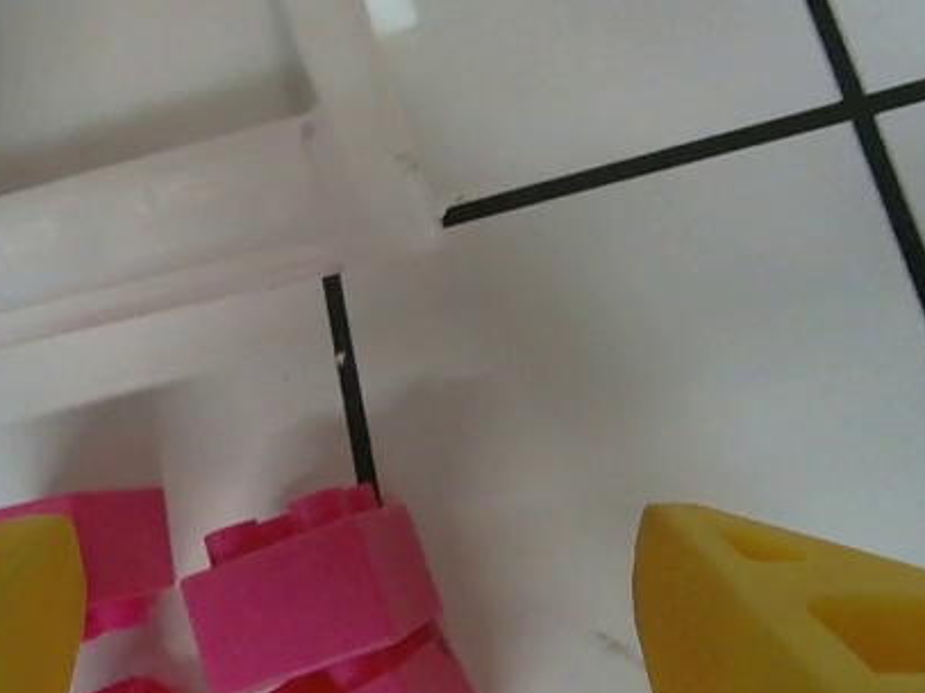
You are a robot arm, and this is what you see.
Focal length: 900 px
If some code reports x(the pink brick at (317, 587)) < x(the magenta brick at (123, 537)) for this photo, which way across the image, right or left, does its x-axis run?
1) right
2) left
-> 2
Which image half, left or right, should the arm drop a lid in so it shares a side with the magenta brick at (123, 537)?
1) left
2) right
-> 1
Suppose the pink brick at (317, 587) and a cup placed at the exact middle of the image trade positions. Which way does the cup travel, right or left?
1) left
2) right
-> 1
